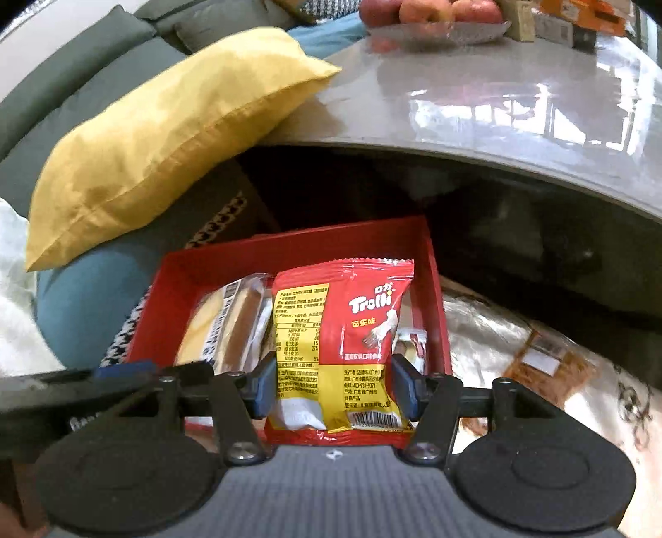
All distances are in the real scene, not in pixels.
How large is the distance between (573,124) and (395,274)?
0.199 metres

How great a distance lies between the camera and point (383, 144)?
0.639 ft

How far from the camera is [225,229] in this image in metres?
0.383

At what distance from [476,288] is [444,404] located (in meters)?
0.249

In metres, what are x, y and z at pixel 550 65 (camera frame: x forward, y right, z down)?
(0.230, 0.267, -0.269)

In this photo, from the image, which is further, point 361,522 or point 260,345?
point 260,345

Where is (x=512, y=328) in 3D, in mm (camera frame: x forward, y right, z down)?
(257, 172, 41)

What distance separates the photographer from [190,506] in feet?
0.121

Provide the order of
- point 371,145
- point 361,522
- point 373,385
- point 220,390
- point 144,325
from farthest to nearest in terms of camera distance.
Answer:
point 144,325 > point 371,145 > point 373,385 > point 220,390 > point 361,522

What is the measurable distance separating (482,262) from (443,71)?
21.2 cm

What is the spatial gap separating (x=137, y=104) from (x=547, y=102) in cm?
40.9

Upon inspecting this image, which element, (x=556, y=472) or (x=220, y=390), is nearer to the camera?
(x=556, y=472)

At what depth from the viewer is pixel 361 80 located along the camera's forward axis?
0.294 m

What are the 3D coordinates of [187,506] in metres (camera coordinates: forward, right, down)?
(0.037, -0.024, 0.036)

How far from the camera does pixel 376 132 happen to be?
0.680 ft

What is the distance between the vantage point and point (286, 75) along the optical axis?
0.623 feet

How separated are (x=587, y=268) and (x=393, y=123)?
0.193 meters

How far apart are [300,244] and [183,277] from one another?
15.5 cm

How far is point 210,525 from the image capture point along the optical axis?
34mm

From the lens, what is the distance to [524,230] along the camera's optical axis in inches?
7.77

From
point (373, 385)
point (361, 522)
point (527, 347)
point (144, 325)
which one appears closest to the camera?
point (361, 522)

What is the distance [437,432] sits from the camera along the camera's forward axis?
6.2 centimetres

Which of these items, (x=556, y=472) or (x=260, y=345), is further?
(x=260, y=345)
